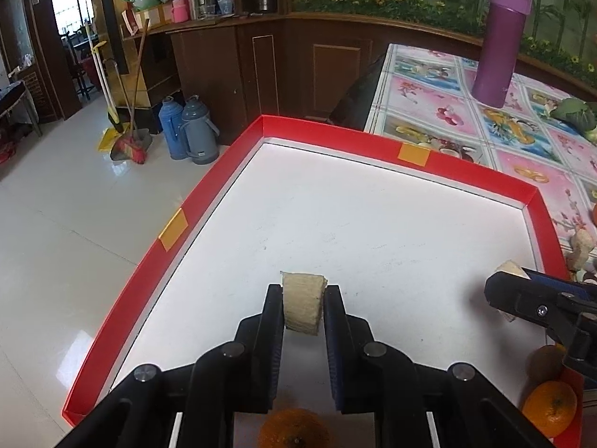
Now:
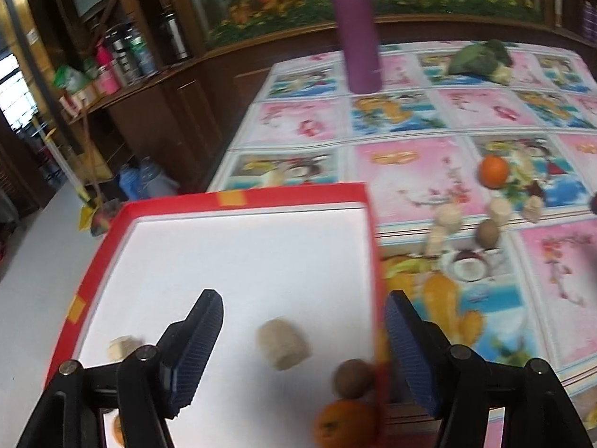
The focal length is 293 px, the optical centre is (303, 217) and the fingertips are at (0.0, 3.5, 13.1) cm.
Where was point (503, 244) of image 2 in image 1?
out of view
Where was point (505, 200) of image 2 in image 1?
out of view
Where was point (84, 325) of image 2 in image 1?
[180, 250]
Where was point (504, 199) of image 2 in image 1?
out of view
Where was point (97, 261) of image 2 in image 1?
[212, 174]
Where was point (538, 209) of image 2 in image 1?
out of view
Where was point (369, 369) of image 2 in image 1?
[562, 357]
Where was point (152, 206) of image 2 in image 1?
[296, 130]
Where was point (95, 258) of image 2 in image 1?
[211, 171]
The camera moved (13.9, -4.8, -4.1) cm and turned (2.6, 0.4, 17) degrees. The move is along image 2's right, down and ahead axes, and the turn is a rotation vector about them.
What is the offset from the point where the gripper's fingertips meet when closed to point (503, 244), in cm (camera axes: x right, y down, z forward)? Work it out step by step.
Same point in image 1: out of view, so can't triangulate
Depth by eye ≈ 20.3 cm
Right of the camera ≈ 16.7 cm
Down from the camera ≈ 2.2 cm
Offset = (right, down, depth) - fingertips = (16.7, 2.2, 20.3) - (0.0, 3.5, 13.1) = (16.7, -1.3, 7.2) cm
Between the fingers? no
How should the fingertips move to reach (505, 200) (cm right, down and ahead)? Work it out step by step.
Same point in image 1: out of view, so can't triangulate
Depth by eye ≈ 21.6 cm
Right of the camera ≈ 18.0 cm
Down from the camera ≈ -1.5 cm
Offset = (right, down, depth) - fingertips = (18.0, -1.5, 21.6) - (0.0, 3.5, 13.1) = (18.0, -5.0, 8.5) cm
Between the fingers? no
